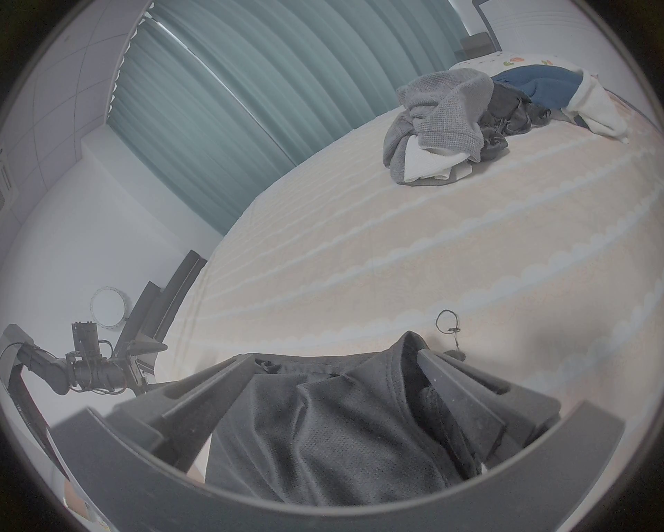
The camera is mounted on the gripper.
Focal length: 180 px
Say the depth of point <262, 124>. About 119.4 centimetres
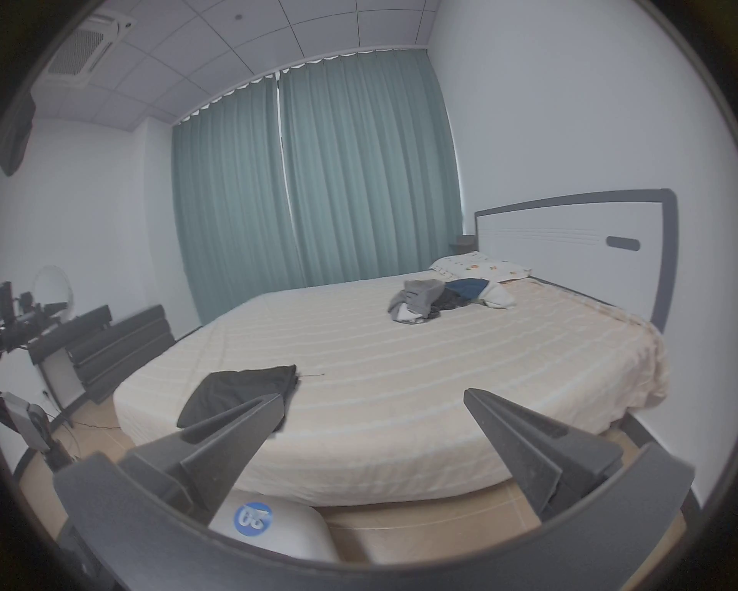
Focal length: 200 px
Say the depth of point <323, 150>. About 165.3 centimetres
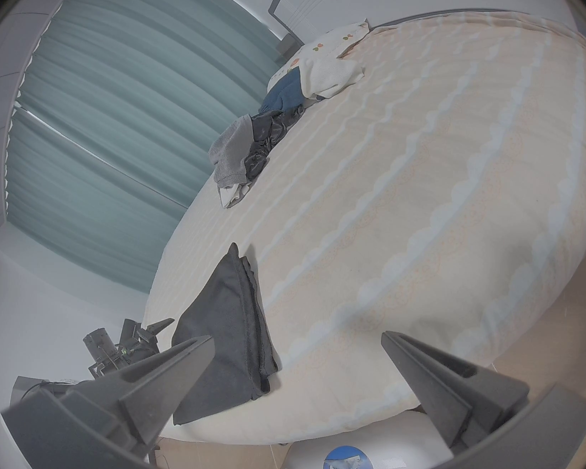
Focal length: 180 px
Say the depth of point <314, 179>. About 27.4 centimetres
